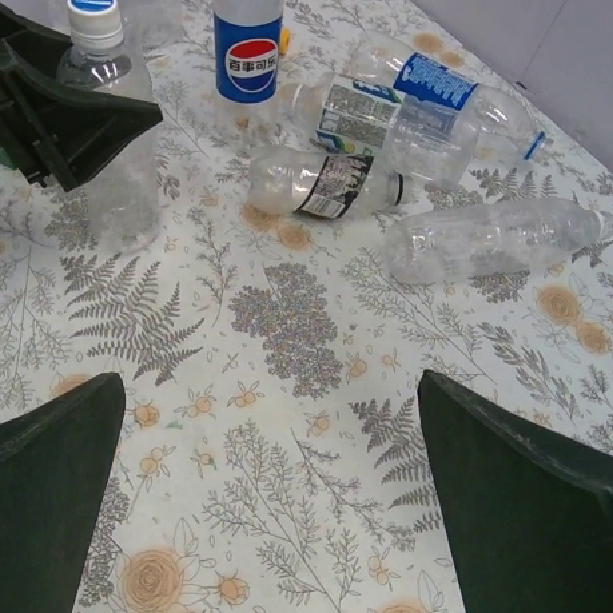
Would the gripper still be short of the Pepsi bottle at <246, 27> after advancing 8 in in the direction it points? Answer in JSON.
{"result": true}

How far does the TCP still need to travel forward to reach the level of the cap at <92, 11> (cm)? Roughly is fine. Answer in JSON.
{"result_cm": 25}

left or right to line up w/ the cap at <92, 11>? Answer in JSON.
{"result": "left"}

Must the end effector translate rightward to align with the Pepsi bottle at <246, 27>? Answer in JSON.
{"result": false}

